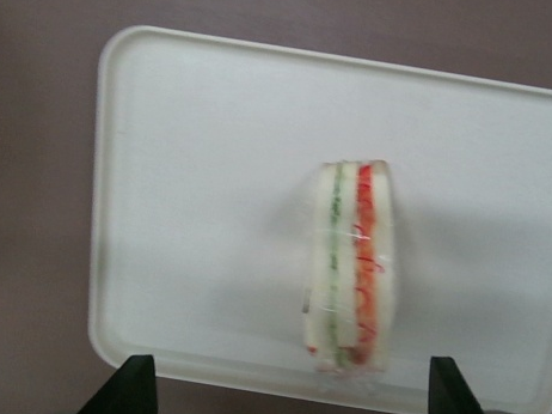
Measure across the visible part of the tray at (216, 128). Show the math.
Physical size ≈ 27.2 cm
Edge pixels: (320, 400), (373, 62)
Size in the image = √((373 − 320)² + (400 − 62)²) = 342 px
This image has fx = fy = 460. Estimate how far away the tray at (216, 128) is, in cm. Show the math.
Distance = focal length × physical size / size in the image = 460 × 27.2 / 342 = 36.6 cm
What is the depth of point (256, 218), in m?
0.355
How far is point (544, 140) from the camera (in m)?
0.335
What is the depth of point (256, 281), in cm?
36.6
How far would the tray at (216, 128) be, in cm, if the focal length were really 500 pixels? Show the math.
Distance = focal length × physical size / size in the image = 500 × 27.2 / 342 = 39.8 cm
